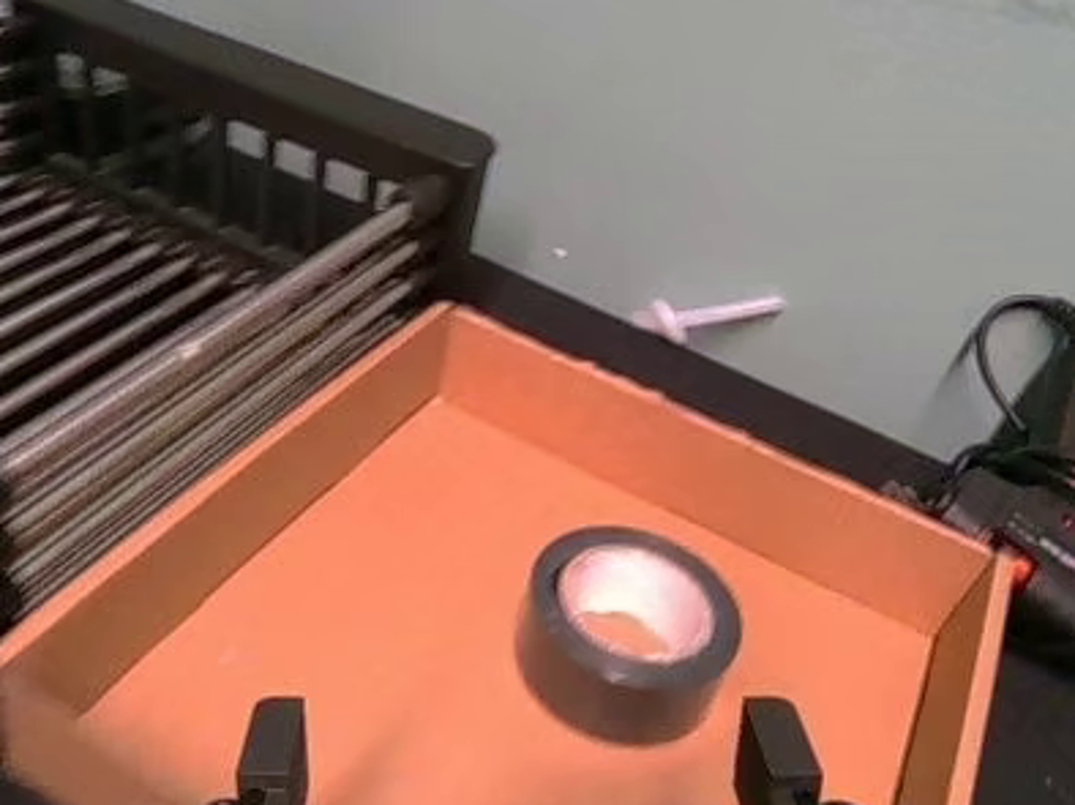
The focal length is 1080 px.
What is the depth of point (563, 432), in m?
0.376
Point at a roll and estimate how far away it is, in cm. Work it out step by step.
Position in the image: (585, 664)
Opposite edges: (531, 588), (719, 682)
Apparent size = √((719 − 531)² + (682 − 588)²) = 210 px
Actual size ≈ 5.5 cm
Distance = focal length × actual size / apparent size = 1080 × 5.5 / 210 = 28.3 cm
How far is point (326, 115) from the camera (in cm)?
37.8
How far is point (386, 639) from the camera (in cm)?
30.2
